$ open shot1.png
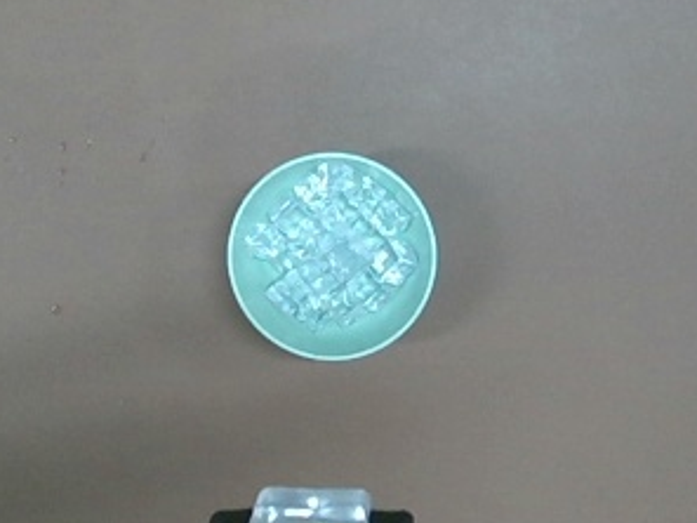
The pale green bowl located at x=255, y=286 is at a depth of 60.6cm.
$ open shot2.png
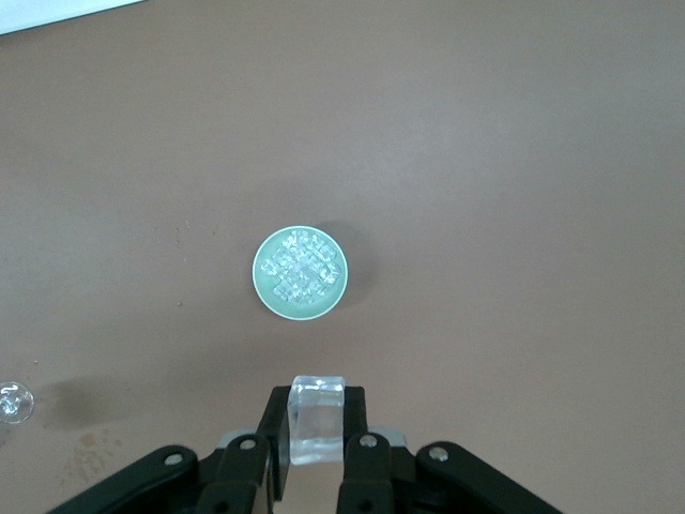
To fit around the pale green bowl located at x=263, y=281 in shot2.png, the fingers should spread 13.6cm.
